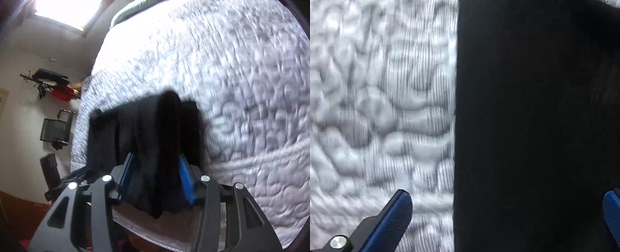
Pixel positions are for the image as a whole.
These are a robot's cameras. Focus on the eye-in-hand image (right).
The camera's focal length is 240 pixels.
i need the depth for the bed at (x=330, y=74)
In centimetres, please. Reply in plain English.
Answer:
The bed at (x=330, y=74) sits 15.7 cm from the camera.
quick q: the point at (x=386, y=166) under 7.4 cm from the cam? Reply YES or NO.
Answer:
NO
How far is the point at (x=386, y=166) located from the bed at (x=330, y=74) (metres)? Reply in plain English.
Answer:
The real-world distance between the point at (x=386, y=166) and the bed at (x=330, y=74) is approximately 0.080 m.
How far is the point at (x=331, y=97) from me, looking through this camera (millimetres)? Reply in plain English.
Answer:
Along the camera's viewing axis, the point at (x=331, y=97) is 153 mm out.
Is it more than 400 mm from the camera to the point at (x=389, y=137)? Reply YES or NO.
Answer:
NO
